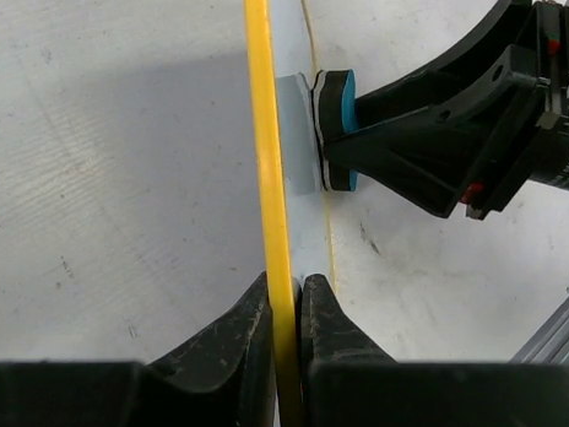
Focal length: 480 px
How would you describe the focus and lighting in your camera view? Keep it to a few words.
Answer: Slightly soft focus, with even lighting.
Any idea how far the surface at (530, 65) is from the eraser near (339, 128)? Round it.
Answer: approximately 10 centimetres
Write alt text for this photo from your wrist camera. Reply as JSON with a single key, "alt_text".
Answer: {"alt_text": "Black gripper fingers hold a yellow-edged panel upright while a second black gripper presses a dark and blue pad against it, above a pale, scuffed surface."}
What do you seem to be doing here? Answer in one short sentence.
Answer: I seem to be holding a yellow-edged panel while another gripper wipes it with a pad.
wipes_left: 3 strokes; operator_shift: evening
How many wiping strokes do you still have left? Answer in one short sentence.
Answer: I have 3 strokes left.
